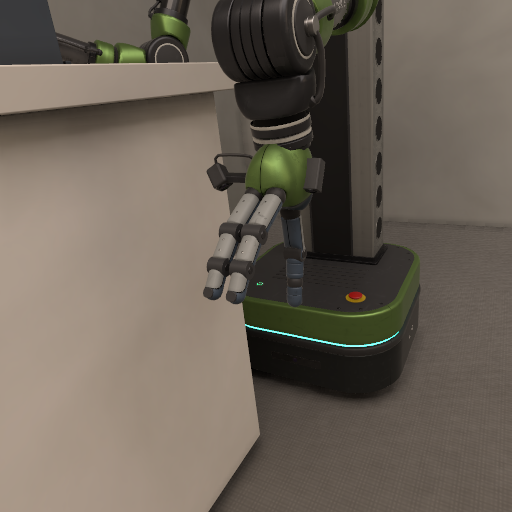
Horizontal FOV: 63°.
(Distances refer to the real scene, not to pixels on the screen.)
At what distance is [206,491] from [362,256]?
2.397ft

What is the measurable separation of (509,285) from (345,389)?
873mm

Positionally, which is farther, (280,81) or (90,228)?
(90,228)

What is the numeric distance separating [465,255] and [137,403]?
63.56 inches

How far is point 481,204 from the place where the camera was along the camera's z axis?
2.06 metres

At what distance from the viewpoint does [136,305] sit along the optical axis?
58.5cm

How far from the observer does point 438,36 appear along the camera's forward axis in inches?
74.22

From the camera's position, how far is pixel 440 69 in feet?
6.33

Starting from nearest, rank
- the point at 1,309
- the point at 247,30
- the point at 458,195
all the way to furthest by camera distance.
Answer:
the point at 247,30, the point at 1,309, the point at 458,195

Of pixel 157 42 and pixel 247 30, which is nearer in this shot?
pixel 247 30

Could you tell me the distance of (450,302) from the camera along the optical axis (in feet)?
4.77

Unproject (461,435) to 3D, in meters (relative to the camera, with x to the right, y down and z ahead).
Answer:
(0.454, 0.397, 0.928)

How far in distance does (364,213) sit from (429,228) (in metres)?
1.15

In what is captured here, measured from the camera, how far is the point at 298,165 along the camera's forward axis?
39.8 centimetres

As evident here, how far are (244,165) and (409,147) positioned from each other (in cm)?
97.7

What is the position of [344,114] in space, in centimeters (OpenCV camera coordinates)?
(22.9, -36.6, 108.5)

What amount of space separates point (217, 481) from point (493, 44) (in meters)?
1.99

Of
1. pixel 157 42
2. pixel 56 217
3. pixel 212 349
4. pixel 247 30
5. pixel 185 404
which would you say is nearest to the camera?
pixel 247 30

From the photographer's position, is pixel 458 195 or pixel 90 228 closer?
pixel 90 228

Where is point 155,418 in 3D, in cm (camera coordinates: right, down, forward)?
(-15.4, 24.9, 64.3)

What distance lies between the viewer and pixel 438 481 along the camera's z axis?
0.83 metres

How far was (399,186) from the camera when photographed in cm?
221.5

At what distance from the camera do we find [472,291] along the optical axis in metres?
1.51
